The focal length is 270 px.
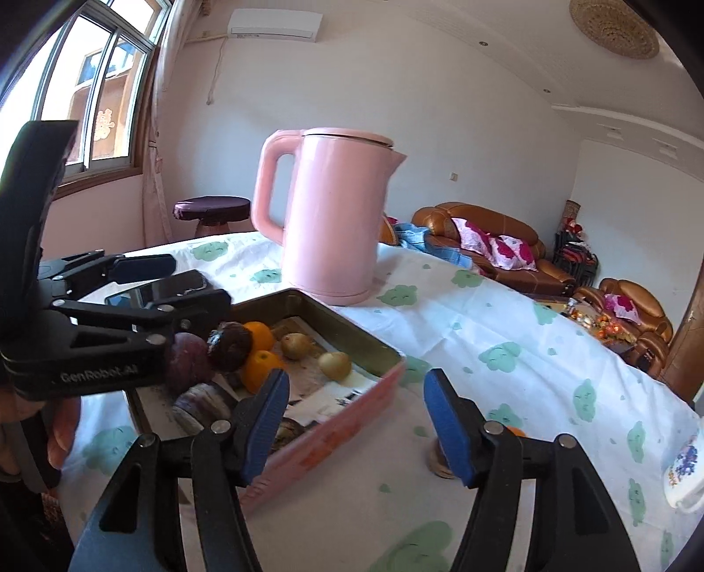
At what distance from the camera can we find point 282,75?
5.419 ft

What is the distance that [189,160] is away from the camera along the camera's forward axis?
5.832 ft

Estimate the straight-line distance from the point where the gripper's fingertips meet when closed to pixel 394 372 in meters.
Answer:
0.075

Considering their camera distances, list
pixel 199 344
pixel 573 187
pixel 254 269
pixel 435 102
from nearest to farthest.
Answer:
pixel 199 344
pixel 254 269
pixel 435 102
pixel 573 187

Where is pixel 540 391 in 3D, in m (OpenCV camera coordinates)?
(0.223, 0.106, 0.256)

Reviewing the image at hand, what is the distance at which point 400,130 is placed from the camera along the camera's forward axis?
2.187 metres

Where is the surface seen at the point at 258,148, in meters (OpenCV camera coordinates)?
(-0.832, -1.334, 1.943)

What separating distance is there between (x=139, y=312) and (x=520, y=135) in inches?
152.73

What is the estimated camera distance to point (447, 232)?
2329mm

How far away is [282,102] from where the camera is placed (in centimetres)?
179.2

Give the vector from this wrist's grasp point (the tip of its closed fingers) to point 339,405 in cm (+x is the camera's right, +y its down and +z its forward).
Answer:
(-1.4, 4.8, 8.2)

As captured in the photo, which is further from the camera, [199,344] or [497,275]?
[497,275]

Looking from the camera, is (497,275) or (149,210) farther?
(497,275)

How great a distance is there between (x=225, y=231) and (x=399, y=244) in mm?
1279

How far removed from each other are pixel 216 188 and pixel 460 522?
100.29 inches

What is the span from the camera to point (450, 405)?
8.6 centimetres

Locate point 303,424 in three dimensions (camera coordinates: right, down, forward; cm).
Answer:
(-3.9, 9.2, 18.9)

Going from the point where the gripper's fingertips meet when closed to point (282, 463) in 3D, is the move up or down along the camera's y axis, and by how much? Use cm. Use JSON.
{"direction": "down", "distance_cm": 5.0}

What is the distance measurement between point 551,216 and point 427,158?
2420 mm

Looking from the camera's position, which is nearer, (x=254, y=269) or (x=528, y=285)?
(x=254, y=269)

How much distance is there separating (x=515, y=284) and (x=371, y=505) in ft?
8.265

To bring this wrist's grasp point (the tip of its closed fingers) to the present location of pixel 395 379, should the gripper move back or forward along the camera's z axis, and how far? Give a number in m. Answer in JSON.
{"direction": "forward", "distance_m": 0.077}

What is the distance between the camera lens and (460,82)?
2.003 meters

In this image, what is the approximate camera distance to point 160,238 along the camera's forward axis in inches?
69.90

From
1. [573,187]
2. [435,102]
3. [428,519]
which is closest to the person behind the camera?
[428,519]

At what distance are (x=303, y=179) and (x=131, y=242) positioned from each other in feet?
6.734

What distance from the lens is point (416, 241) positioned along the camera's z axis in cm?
135.4
